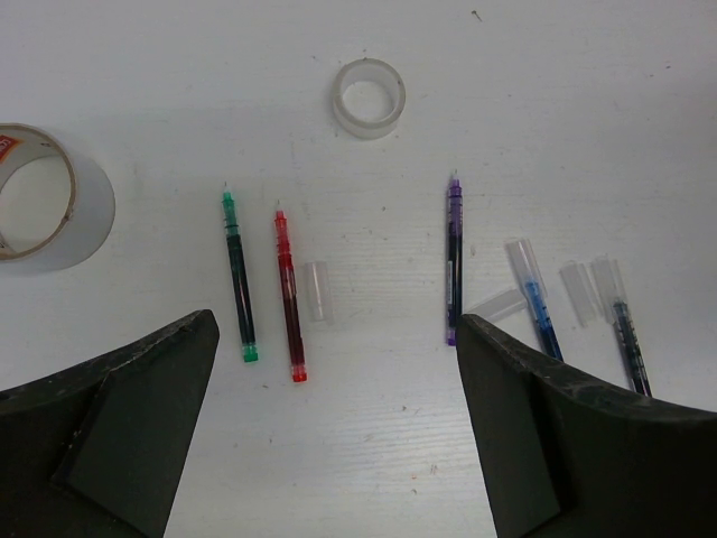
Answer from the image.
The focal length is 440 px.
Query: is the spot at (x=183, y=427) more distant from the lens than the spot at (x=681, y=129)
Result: no
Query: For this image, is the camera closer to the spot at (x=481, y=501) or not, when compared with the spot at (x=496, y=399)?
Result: no
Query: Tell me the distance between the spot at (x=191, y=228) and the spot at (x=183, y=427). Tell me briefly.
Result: Approximately 20.2 cm.
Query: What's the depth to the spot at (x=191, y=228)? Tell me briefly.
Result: About 30.2 cm.
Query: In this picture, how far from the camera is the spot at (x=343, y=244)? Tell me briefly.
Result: The spot at (x=343, y=244) sits about 30.5 cm away.
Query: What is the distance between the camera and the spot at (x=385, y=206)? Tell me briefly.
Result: The camera is 30.9 cm from the spot at (x=385, y=206).
